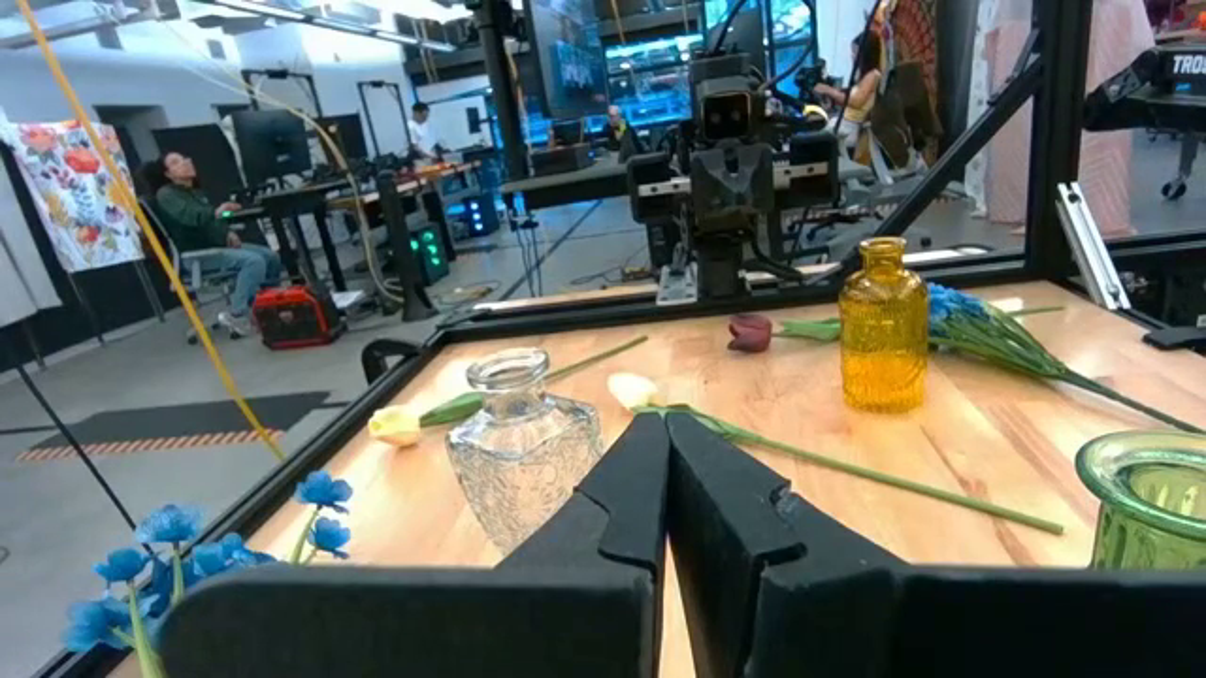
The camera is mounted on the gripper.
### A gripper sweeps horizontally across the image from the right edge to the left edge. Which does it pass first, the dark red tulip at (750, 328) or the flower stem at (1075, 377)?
the flower stem

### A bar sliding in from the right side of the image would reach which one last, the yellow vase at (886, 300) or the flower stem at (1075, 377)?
the yellow vase

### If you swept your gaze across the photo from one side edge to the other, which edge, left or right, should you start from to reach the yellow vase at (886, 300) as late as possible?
left

